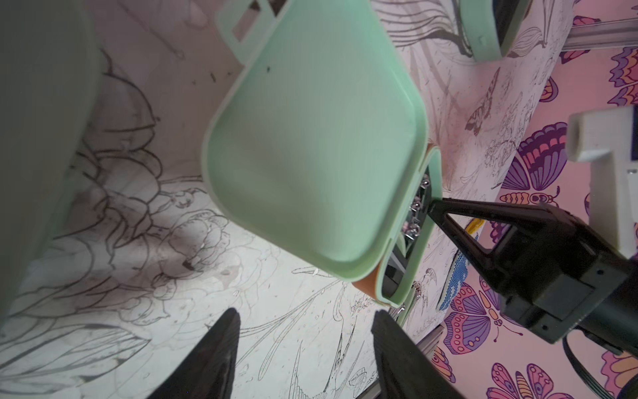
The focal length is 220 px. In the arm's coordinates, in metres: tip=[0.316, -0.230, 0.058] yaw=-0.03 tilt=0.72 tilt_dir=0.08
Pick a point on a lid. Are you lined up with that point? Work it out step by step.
Lid: pixel (322, 111)
Where the gripper would land if lowered vertically: (256, 266)
Error right in the picture ≈ 0.033 m
Error up in the picture ≈ 0.077 m
Picture right, in the arm's axes = (cos(yaw), sin(yaw)) = (cos(-0.03), sin(-0.03)) = (1.000, -0.030)
Picture up, in the arm's axes = (-sin(yaw), cos(yaw)) = (0.030, 1.000)
Move = error right × picture right + error up × picture up = 0.033 × (1.000, -0.030) + 0.077 × (0.030, 1.000) = (0.035, 0.076) m
Goal = tip + move = (0.316, -0.230) + (0.035, 0.076) = (0.351, -0.154) m
Length of the move = √(0.035² + 0.076²) = 0.084 m
Lined up (within 0.02 m)? 0.084 ≥ 0.02, so no
